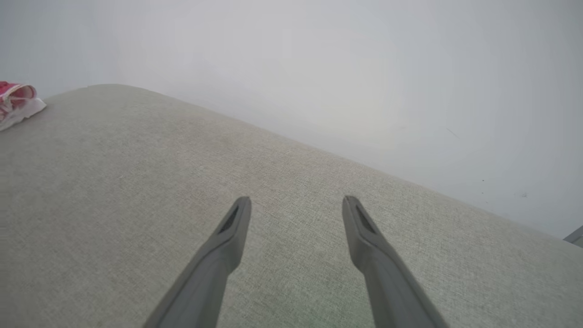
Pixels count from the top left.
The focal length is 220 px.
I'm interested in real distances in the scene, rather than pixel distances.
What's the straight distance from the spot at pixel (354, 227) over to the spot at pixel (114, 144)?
33.5 centimetres
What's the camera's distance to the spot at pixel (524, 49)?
26.5 centimetres
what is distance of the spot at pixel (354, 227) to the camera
8.7 centimetres
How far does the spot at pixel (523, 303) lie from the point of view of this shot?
17.4 centimetres
